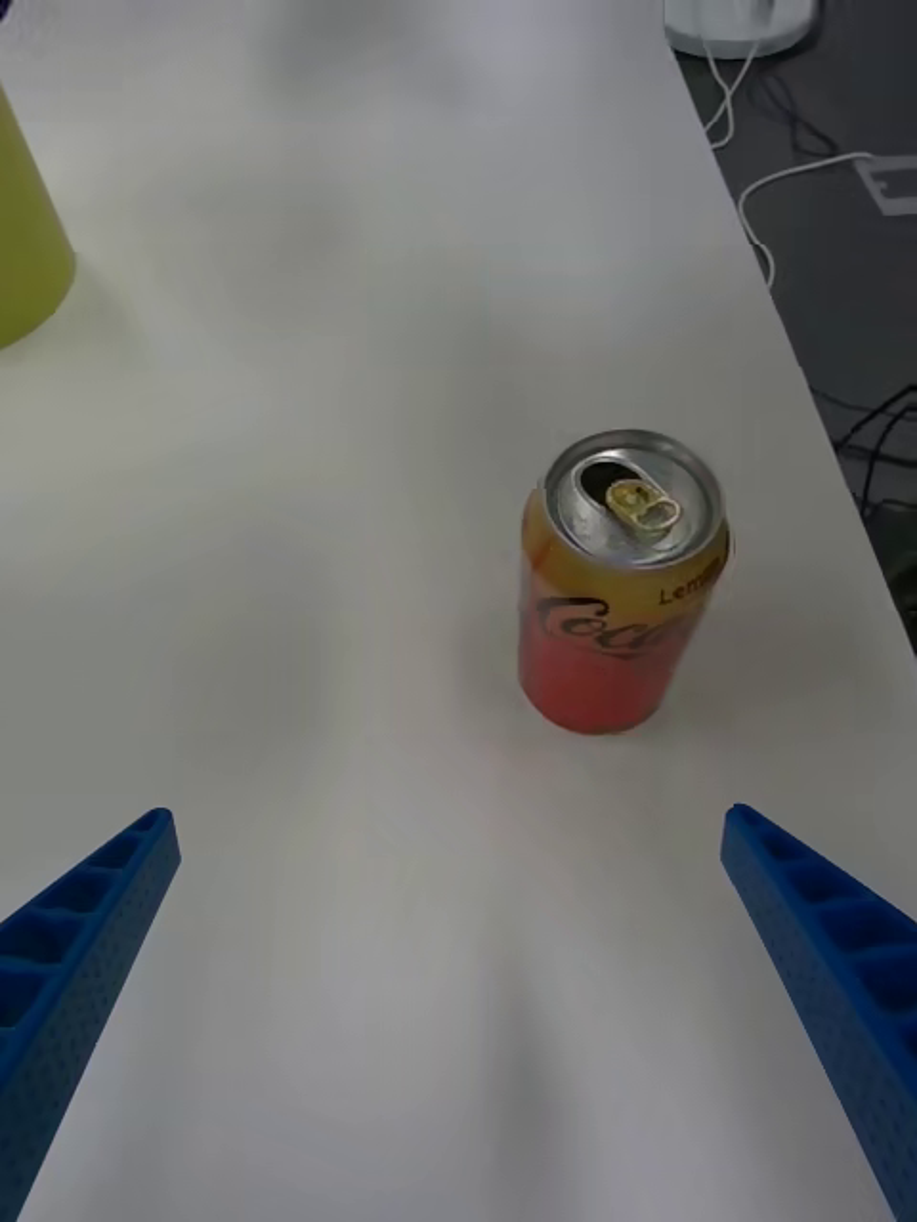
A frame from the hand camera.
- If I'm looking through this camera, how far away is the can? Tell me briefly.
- 8.7 in or so.
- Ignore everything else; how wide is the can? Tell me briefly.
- 2.4 in or so.
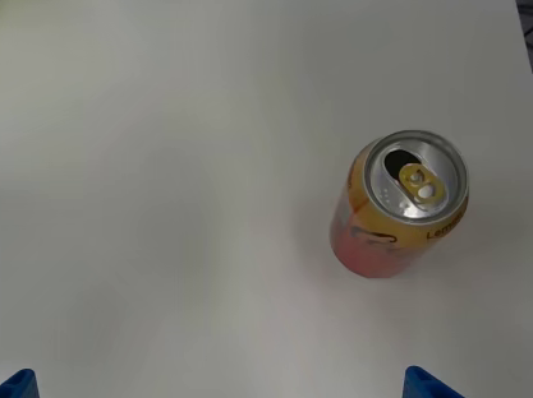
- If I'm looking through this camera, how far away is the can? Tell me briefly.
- 10.4 in or so.
